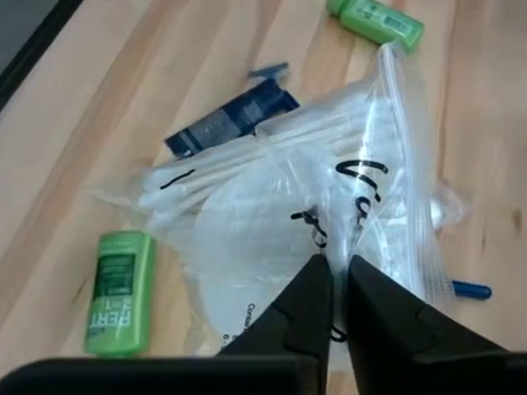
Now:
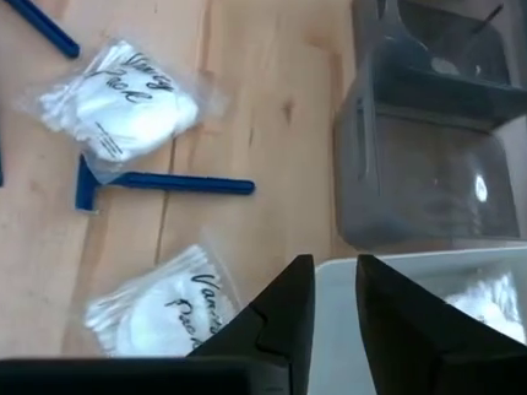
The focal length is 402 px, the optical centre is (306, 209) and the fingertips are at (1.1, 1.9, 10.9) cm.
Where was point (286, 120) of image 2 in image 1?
[516, 229]
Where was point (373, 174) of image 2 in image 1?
out of view
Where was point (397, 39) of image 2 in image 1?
out of view
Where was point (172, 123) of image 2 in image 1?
[429, 224]
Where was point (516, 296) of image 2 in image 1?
out of view
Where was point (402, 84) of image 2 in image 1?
out of view
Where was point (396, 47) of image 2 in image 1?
out of view
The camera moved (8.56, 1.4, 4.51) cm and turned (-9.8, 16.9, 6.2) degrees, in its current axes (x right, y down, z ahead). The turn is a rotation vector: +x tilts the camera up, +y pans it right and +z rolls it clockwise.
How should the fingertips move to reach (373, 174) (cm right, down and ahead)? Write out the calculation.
Same point in image 1: out of view, so can't triangulate
Depth ≈ 23.7 cm
Right of the camera = (x - centre x) * depth / focal length = (373 - 306) * 23.7 / 402 = 3.9 cm
Down from the camera = (y - centre y) * depth / focal length = (174 - 209) * 23.7 / 402 = -2.1 cm
From the fingertips = (right, down, depth) - fingertips = (3.9, -2.1, 23.7) - (1.1, 1.9, 10.9) = (2.8, -4.0, 12.8) cm
Between the fingers? no
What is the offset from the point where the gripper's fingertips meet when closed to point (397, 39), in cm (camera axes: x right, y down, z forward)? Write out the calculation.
Same point in image 1: out of view, so can't triangulate
Depth ≈ 27.3 cm
Right of the camera = (x - centre x) * depth / focal length = (397 - 306) * 27.3 / 402 = 6.2 cm
Down from the camera = (y - centre y) * depth / focal length = (39 - 209) * 27.3 / 402 = -11.5 cm
From the fingertips = (right, down, depth) - fingertips = (6.2, -11.5, 27.3) - (1.1, 1.9, 10.9) = (5.1, -13.4, 16.4) cm
Between the fingers? no
